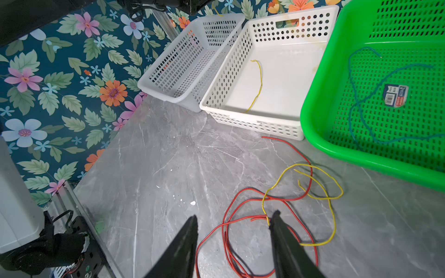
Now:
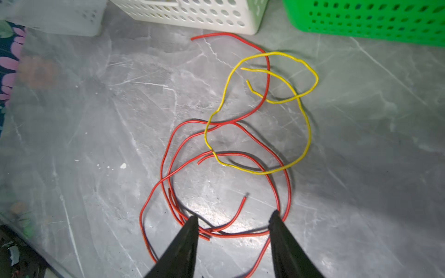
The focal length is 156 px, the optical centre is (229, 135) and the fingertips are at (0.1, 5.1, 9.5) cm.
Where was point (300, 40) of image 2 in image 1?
[333, 162]
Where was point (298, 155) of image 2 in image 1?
[325, 239]
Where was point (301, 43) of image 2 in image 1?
[334, 164]
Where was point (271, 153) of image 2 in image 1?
[306, 231]
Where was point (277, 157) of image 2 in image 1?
[310, 235]
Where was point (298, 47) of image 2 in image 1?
[332, 167]
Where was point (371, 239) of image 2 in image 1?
out of view
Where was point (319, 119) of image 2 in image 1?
[341, 218]
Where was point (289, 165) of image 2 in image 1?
[318, 244]
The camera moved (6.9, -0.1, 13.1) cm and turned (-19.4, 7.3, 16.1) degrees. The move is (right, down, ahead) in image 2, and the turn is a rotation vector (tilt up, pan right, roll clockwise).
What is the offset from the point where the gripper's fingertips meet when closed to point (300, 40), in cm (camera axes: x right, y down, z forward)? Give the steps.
Match in image 1: (333, 162)
Lens distortion: small, but non-square pixels can throw off triangulation
Estimated depth ≈ 18.3 cm
Right of the camera ≈ 8.3 cm
Down from the camera ≈ -10.4 cm
From the fingertips = (right, down, depth) − fingertips = (8.3, -10.4, 18.3) − (0.1, 5.1, 9.5) = (8.2, -15.5, 8.8) cm
Between the fingers? no
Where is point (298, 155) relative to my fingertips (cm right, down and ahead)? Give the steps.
Match in image 1: (325, 239)
Lens distortion: small
Corrected for the turn = (325, 239) rotated by (19.4, -7.3, -16.1) degrees = (304, 150)
Disparity in x = 304 − 298 = 6 px, too small to triangulate
Estimated depth ≈ 17.0 cm
Right of the camera ≈ 7.4 cm
Down from the camera ≈ 2.0 cm
From the fingertips = (right, down, depth) − fingertips = (7.4, 2.0, 17.0) − (0.1, 5.1, 9.5) = (7.3, -3.1, 7.5) cm
Between the fingers? no
